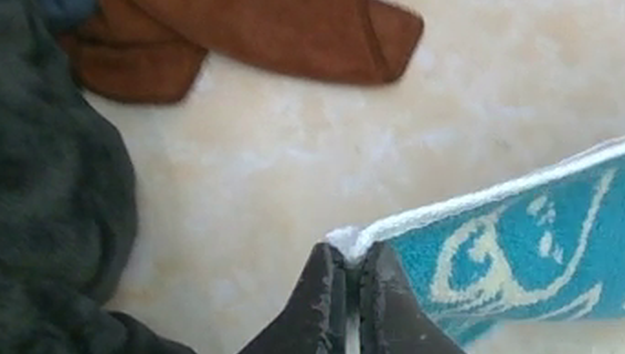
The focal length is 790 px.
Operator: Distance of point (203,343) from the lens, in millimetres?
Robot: ~401mm
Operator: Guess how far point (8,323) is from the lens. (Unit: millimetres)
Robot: ~279mm
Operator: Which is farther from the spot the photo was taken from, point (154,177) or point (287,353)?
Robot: Point (154,177)
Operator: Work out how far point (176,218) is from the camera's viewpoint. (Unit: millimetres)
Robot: ~429mm
